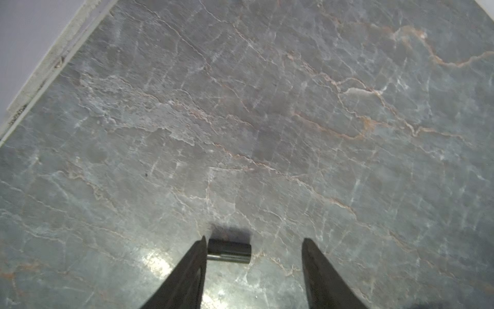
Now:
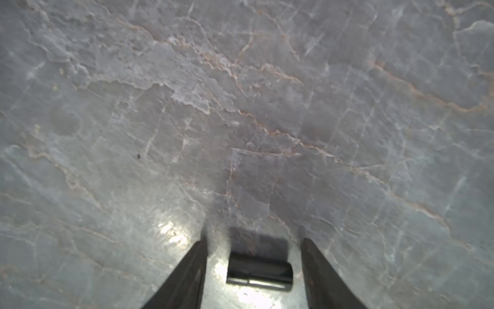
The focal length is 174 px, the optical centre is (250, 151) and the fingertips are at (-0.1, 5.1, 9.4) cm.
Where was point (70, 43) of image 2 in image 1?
[105, 105]
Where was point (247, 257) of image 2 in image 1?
[221, 243]
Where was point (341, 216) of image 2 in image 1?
[283, 210]
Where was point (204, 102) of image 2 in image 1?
[191, 138]
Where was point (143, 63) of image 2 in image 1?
[152, 116]
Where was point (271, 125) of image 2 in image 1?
[233, 151]
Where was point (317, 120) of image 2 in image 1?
[263, 147]
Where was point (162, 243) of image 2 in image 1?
[160, 236]
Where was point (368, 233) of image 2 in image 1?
[302, 220]
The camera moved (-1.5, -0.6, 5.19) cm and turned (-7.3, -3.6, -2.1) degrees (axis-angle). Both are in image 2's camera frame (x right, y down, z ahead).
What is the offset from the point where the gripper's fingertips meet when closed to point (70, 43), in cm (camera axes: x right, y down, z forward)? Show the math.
Same point in image 1: (105, 105)
Lens distortion: small
With the camera's turn undone = (105, 105) rotated by (7.3, 3.6, 2.1) degrees = (119, 78)
Shift in x = 119 - 70 = 49 px
Pixels from centre = 119 - 250 = -131 px
Depth = (focal length * move right - pixels from centre * move ahead) / shift = (174 * (-1.5) - (-131) * 5.19) / 49 = (-261 - (-679.89)) / 49 = 418.89 / 49 = 8.5 cm
Right of the camera ~ -8.8 cm
Down from the camera ~ -5.0 cm
From the fingertips = (right, down, depth) - fingertips = (-8.8, -5.0, 8.5) - (-0.1, 5.1, 9.4) = (-8.7, -10.1, -0.9) cm
Would closing now pinch that exact spot? no
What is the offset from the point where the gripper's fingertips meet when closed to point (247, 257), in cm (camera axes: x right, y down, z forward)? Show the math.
Same point in image 1: (221, 243)
Lens distortion: small
With the camera's turn undone = (221, 243) rotated by (7.3, 3.6, 2.1) degrees = (231, 215)
Shift in y = 215 - 257 = -42 px
Pixels from centre = 215 - 151 = 64 px
Depth = (focal length * move down - pixels from centre * move ahead) / shift = (174 * (-0.6) - 64 * 5.19) / (-42) = (-104.4 - 332.16) / (-42) = -436.56 / (-42) = 10.4 cm
Right of the camera ~ -0.2 cm
Down from the camera ~ 5.9 cm
From the fingertips = (right, down, depth) - fingertips = (-0.2, 5.9, 10.4) - (-0.1, 5.1, 9.4) = (-0.1, 0.8, 1.0) cm
Would closing now pinch that exact spot? maybe
